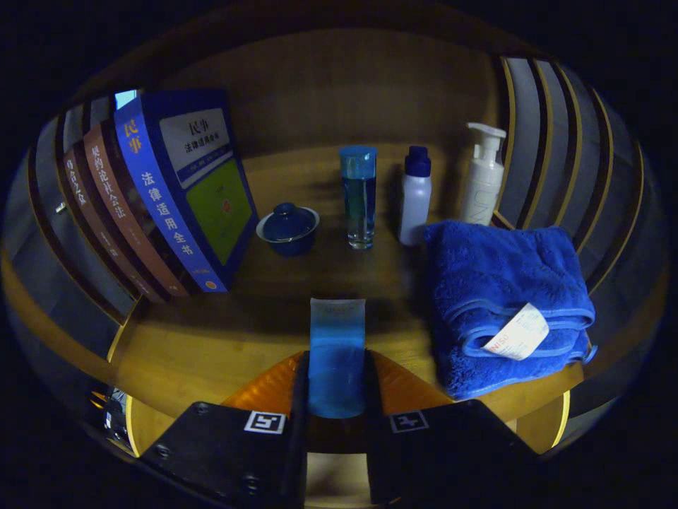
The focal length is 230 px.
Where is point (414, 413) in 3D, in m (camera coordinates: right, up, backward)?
(0.027, -0.064, -0.059)

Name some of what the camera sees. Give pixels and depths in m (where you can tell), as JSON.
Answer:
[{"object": "lidded blue cup", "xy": [287, 228], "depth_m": 0.249}, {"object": "tall glass bottle", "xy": [359, 195]}, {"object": "wooden desk", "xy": [206, 340], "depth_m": 0.191}, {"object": "small white bottle", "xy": [415, 195], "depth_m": 0.233}, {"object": "blue tube", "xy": [336, 357]}, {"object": "pump bottle", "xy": [484, 175], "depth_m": 0.207}]

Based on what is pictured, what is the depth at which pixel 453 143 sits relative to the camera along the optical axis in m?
0.263

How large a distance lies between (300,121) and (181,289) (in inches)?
11.35

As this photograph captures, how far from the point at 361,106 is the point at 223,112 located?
181 millimetres

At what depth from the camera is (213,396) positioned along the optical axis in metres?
0.142

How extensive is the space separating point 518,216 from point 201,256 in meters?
0.394

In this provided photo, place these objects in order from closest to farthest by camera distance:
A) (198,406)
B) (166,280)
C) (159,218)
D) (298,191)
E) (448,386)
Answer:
(198,406)
(448,386)
(159,218)
(166,280)
(298,191)

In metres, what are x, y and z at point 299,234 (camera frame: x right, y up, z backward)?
(-0.043, 0.025, -0.247)

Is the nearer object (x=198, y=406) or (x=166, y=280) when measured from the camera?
(x=198, y=406)

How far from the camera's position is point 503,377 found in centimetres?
10.4

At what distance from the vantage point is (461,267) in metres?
0.147

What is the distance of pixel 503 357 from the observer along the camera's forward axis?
0.109 metres

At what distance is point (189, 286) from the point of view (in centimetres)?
24.0

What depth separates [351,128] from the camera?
26.3 cm

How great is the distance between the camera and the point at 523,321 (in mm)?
108

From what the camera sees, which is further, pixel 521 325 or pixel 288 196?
pixel 288 196

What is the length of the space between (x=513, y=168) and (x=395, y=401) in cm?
35.8
